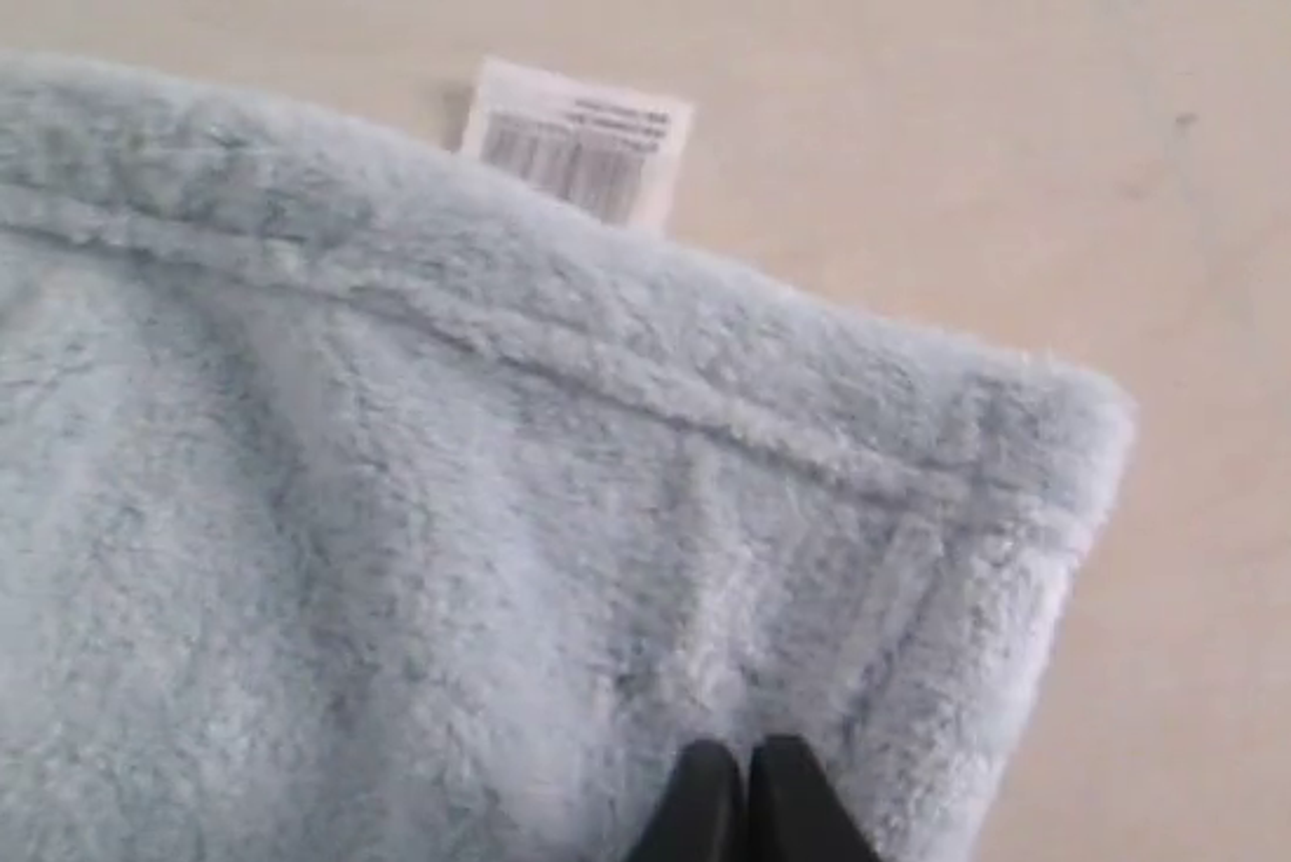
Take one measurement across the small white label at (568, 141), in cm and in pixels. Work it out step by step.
Physical size ≈ 3.0 cm
Endpoints: (469, 117), (678, 168)
Apparent size = sqrt((678 - 469)^2 + (168 - 117)^2) = 215 px
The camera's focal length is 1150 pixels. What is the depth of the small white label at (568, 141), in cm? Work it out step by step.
Distance from the camera = focal length * physical size / apparent size = 1150 * 3.0 / 215 = 16.0 cm
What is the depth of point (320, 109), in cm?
15.4
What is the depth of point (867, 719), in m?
0.129
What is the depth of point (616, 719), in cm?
13.3
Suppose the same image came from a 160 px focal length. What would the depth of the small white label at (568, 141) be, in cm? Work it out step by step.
Distance from the camera = focal length * physical size / apparent size = 160 * 3.0 / 215 = 2.2 cm
